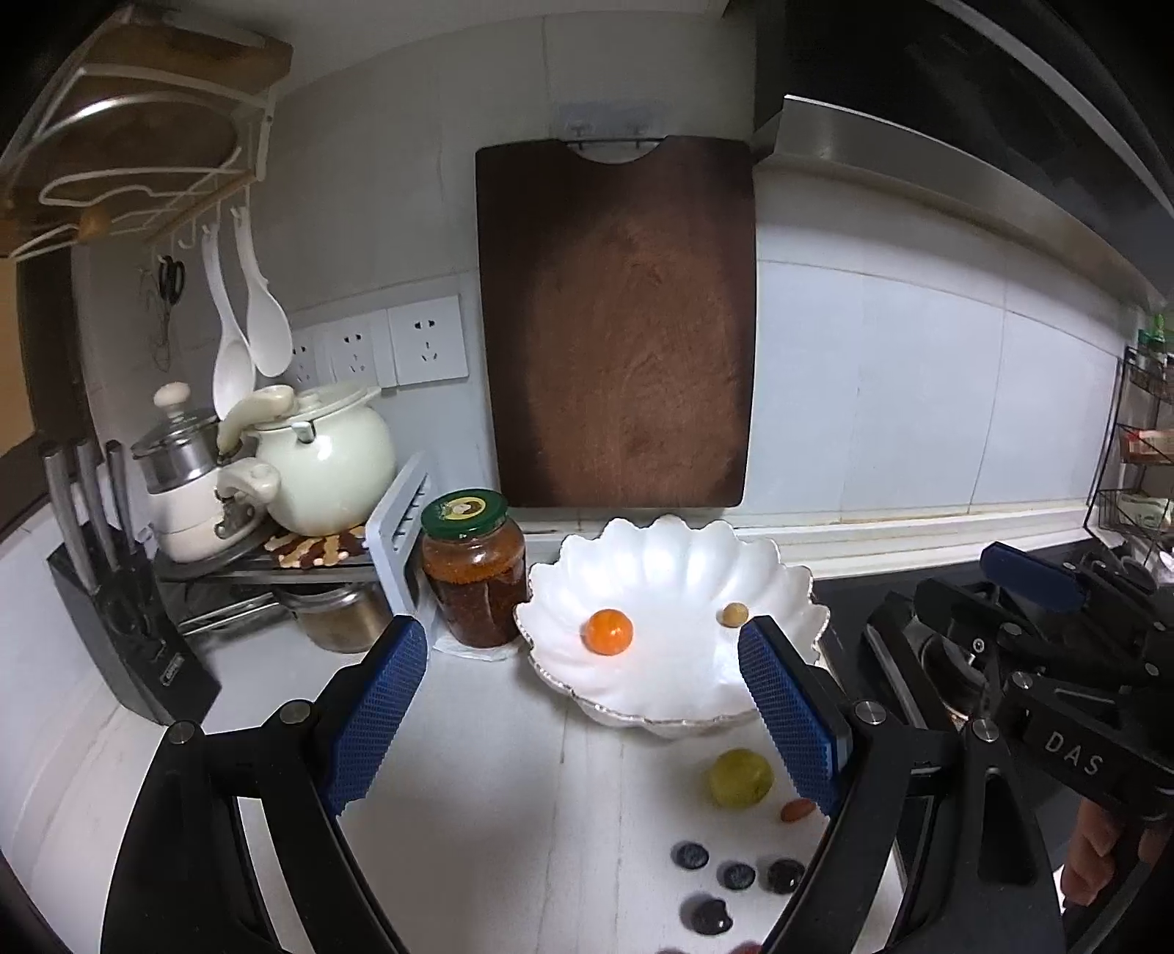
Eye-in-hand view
At the same range, which of the jar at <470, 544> or the dark cutting board at <617, 276> would return fewer points to a depth camera? Format: JSON
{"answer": "the jar"}
In a largest-first ranking, would it be wrong to place the jar ahead of the dark cutting board at <617, 276>? Format: JSON
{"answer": "yes"}
